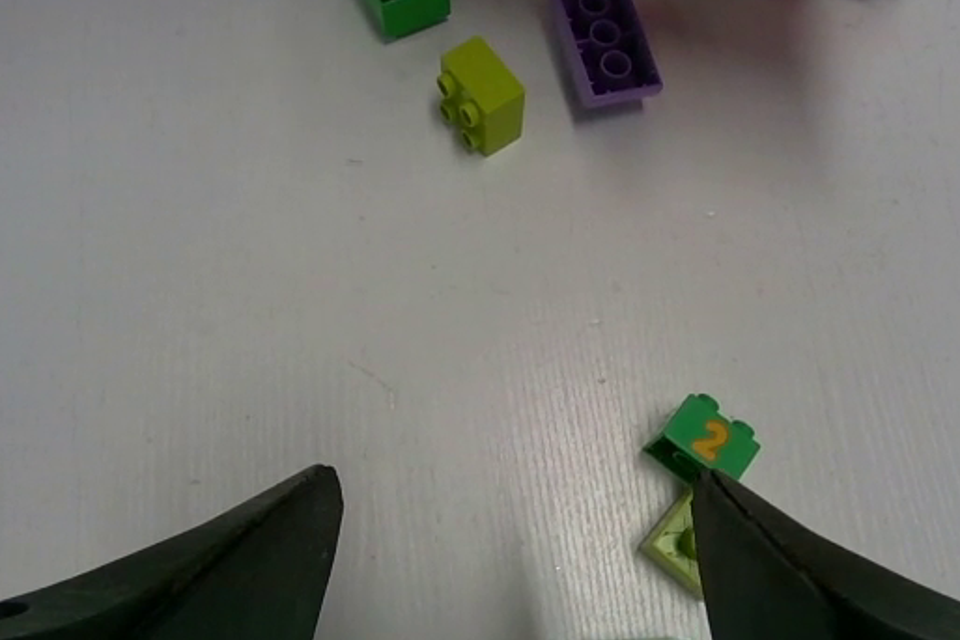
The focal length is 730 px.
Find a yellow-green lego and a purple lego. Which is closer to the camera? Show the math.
Yellow-green lego: pixel (480, 90), depth: about 28.5 cm
Purple lego: pixel (602, 34), depth: about 31.5 cm
Compare the depths: 28.5 < 31.5
Closer to the camera: yellow-green lego
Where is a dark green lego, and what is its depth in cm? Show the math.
Location: (697, 439)
Endpoints: (670, 417), (741, 473)
Size in pixels = sqrt((741 - 670)^2 + (473 - 417)^2) = 90 px
Actual size: about 3.1 cm
Distance from the camera = focal length * actual size / size in pixels = 730 * 3.1 / 90 = 25.1 cm
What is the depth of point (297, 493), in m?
0.126
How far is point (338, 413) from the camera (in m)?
0.280
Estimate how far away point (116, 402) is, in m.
0.274
